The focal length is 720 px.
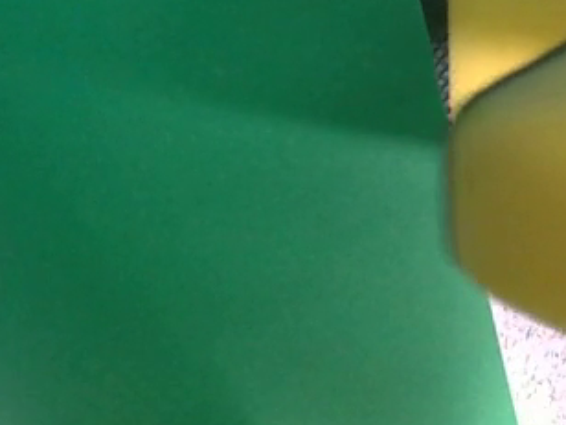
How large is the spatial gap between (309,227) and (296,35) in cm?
2.2

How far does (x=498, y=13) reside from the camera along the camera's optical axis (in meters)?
0.093

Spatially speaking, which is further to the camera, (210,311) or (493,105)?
(210,311)

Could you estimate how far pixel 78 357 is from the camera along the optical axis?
8.8cm

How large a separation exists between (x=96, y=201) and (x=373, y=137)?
0.031 meters

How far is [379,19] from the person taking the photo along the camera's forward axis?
0.254 ft

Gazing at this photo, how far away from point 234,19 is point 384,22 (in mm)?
16

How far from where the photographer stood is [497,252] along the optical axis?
0.052 metres

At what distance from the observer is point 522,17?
9.4 centimetres

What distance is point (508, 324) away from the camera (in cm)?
23.0

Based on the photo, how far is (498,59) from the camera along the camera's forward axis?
9.5cm

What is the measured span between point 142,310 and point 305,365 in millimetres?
21

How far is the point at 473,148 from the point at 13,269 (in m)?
0.057

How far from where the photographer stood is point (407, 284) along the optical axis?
85mm

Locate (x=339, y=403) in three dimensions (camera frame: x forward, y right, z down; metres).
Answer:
(0.090, 0.007, 0.024)

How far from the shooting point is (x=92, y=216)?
8.2 centimetres

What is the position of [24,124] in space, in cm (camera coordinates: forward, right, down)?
(7.9, -2.6, -0.9)

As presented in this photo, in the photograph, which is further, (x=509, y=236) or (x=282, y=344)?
(x=282, y=344)

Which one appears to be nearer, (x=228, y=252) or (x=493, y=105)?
(x=493, y=105)

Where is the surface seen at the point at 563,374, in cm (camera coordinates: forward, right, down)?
(26.0, 10.7, 6.2)
